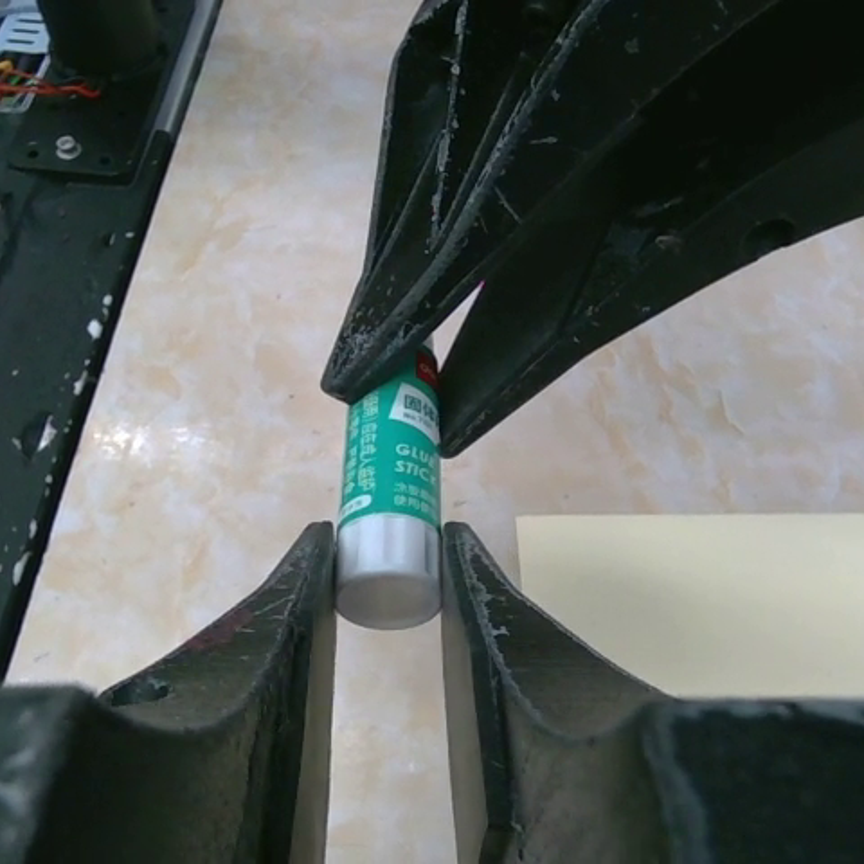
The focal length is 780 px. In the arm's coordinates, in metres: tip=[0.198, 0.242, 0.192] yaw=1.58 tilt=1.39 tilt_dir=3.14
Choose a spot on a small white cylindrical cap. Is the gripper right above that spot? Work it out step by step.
Small white cylindrical cap: at (389, 540)
Spot straight below the gripper: (393, 544)
Gap right in the picture ≈ -0.002 m
Gap up in the picture ≈ -0.005 m
Picture right, in the arm's axes = (cos(yaw), sin(yaw)) = (cos(1.58), sin(1.58)) = (-0.009, 1.000)
Picture up, in the arm's axes = (-sin(yaw), cos(yaw)) = (-1.000, -0.009)
Move = gap right · picture right + gap up · picture up = -0.002 · (-0.009, 1.000) + (-0.005) · (-1.000, -0.009) = (0.005, -0.002) m
Goal = tip + move = (0.198, 0.242) + (0.005, -0.002) = (0.203, 0.240) m
Length of the move = √(0.005² + (-0.002)²) = 0.005 m
Lined up (within 0.02 m)? 0.005 < 0.02, so yes
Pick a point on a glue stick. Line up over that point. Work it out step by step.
Glue stick: at (389, 490)
Spot straight below the gripper: (393, 544)
Gap right in the picture ≈ -0.002 m
Gap up in the picture ≈ 0.005 m
Picture right, in the arm's axes = (cos(yaw), sin(yaw)) = (cos(1.58), sin(1.58)) = (-0.009, 1.000)
Picture up, in the arm's axes = (-sin(yaw), cos(yaw)) = (-1.000, -0.009)
Move = gap right · picture right + gap up · picture up = -0.002 · (-0.009, 1.000) + 0.005 · (-1.000, -0.009) = (-0.005, -0.002) m
Goal = tip + move = (0.198, 0.242) + (-0.005, -0.002) = (0.193, 0.240) m
Length of the move = √((-0.005)² + (-0.002)²) = 0.005 m
Lined up already (within 0.02 m)? 0.005 < 0.02, so yes
